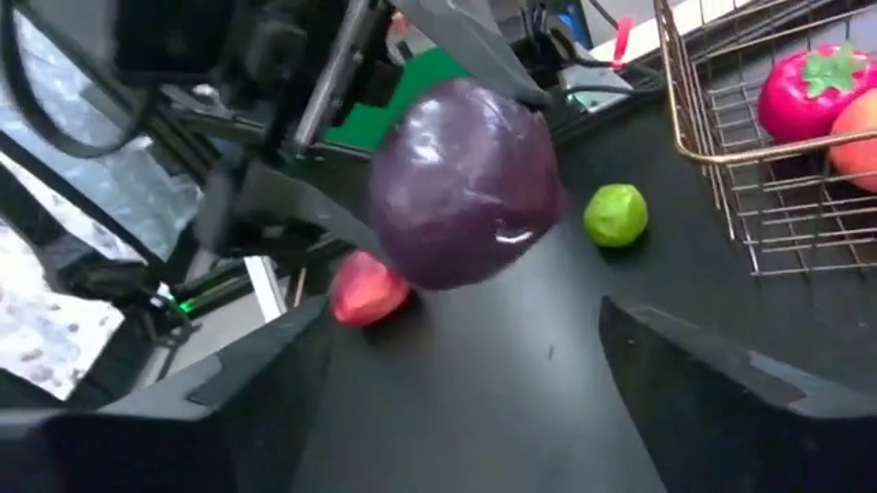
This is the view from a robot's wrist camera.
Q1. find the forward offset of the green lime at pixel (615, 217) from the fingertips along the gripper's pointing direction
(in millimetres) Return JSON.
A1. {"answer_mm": 228}

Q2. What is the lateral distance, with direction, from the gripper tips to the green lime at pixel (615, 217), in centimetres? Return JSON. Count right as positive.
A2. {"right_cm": 12}

